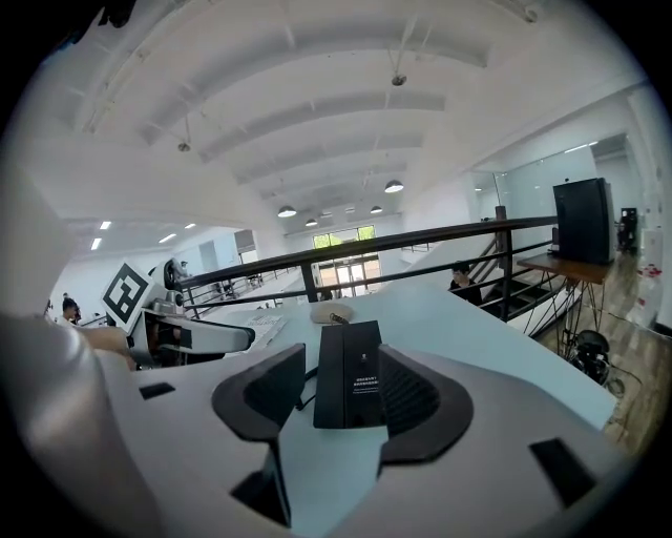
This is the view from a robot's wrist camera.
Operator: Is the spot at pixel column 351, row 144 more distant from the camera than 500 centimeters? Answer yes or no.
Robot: no
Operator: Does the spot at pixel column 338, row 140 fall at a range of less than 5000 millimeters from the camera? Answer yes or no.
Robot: yes
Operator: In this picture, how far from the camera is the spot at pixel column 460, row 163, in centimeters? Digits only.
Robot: 254.3
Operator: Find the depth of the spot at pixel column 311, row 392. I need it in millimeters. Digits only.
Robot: 260
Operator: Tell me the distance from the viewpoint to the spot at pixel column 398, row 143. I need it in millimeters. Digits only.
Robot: 3523
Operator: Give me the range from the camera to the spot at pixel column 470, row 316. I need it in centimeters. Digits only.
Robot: 38.9
